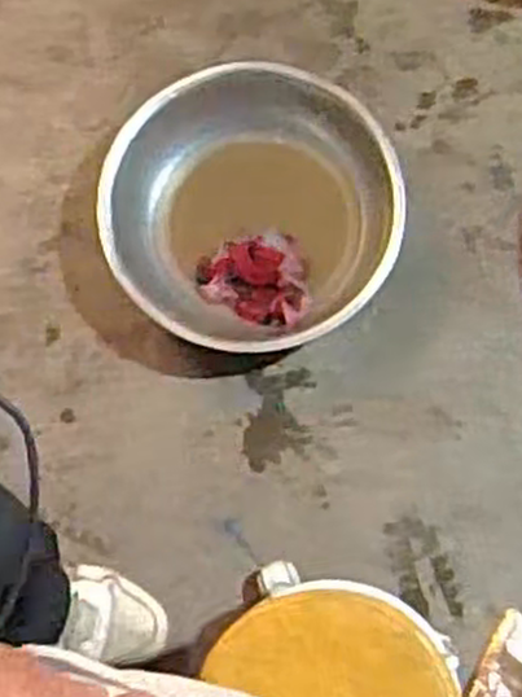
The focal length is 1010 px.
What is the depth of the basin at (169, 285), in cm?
125.7
